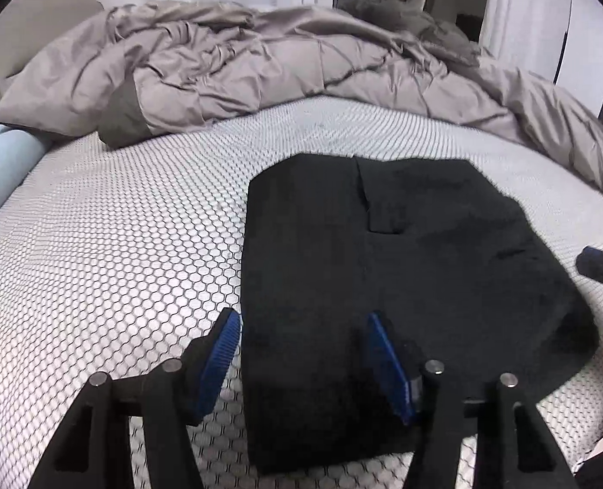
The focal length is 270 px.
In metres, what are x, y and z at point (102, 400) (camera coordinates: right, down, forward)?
(-0.060, 0.046, 0.052)

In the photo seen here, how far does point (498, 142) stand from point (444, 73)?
0.932 ft

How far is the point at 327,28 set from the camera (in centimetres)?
60.9

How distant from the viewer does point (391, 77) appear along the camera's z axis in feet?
2.163

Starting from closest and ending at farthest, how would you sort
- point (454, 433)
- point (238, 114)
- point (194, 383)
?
point (454, 433) < point (194, 383) < point (238, 114)

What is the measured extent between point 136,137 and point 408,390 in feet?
1.918

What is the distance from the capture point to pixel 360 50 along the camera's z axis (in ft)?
2.074

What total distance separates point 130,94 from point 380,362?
61.0 centimetres

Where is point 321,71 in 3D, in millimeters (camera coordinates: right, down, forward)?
(52, -467, 608)

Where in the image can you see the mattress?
(116, 241)

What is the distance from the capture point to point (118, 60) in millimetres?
472

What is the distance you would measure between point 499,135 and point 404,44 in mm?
438

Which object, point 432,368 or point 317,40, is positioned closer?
point 432,368

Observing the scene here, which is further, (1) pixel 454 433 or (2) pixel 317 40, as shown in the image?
(2) pixel 317 40

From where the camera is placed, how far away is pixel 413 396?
0.065 meters

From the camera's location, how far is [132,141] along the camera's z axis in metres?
0.434

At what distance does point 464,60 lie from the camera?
63.1cm

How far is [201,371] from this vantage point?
7.5cm
